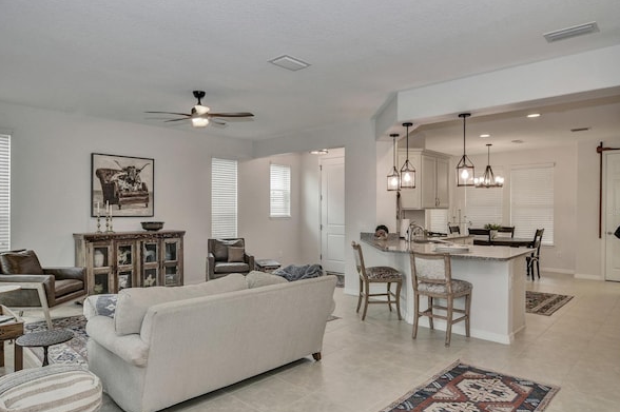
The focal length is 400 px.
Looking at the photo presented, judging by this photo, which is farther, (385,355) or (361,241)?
(361,241)

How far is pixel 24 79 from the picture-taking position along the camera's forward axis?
4.38 metres

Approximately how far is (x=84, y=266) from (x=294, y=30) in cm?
441

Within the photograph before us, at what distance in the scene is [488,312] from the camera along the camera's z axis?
434 centimetres

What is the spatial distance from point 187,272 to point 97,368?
14.2ft

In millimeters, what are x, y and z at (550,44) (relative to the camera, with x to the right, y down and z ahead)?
(2035, -1361, 3432)

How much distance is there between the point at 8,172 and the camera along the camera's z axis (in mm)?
5337

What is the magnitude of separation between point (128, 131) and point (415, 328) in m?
5.25

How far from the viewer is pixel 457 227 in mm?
9448

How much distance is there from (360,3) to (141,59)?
2.17 m

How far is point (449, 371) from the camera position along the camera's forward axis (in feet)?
11.3

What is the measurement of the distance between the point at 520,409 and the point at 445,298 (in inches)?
60.8

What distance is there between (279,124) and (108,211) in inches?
118

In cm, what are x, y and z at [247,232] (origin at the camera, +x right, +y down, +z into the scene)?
(-127, 54, 815)

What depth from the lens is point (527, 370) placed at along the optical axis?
137 inches

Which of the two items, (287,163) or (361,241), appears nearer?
(361,241)

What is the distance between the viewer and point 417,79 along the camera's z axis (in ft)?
14.3

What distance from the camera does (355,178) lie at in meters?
6.44

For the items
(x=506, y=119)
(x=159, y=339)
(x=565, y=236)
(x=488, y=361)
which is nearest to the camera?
(x=159, y=339)

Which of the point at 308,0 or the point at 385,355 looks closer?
the point at 308,0

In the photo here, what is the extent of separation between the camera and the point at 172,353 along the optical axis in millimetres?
2564

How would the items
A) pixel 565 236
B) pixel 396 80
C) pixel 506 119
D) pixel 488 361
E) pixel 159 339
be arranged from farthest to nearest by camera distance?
pixel 565 236, pixel 506 119, pixel 396 80, pixel 488 361, pixel 159 339

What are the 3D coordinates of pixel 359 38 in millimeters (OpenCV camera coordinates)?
(397, -1356, 3287)
